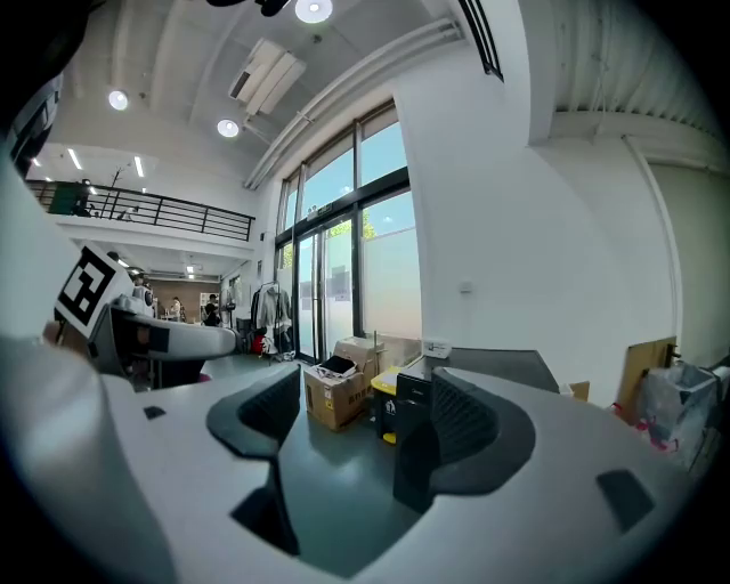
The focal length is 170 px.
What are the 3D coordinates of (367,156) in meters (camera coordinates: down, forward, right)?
(-1.979, 2.283, 0.043)

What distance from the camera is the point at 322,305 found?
263.2 centimetres

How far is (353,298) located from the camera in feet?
7.346

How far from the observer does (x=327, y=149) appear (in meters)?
2.993

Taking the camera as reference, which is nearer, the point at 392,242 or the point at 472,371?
the point at 472,371

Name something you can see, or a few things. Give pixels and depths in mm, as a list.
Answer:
- washing machine [485, 365]: 610 mm

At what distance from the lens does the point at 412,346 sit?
172.5 centimetres

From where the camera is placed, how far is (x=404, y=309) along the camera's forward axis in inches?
70.96

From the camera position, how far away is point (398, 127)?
196.7cm

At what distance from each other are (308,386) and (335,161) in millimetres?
3503

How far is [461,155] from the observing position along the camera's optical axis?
121.0cm

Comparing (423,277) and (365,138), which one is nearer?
(423,277)

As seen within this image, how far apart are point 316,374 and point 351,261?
1.458 metres

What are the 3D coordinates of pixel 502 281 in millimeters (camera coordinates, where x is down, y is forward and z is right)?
(-31, 1044, 988)

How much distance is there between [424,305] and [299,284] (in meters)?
2.477

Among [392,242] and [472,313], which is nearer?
[472,313]

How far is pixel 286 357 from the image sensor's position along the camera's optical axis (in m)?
2.822

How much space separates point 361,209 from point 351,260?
2.467 feet
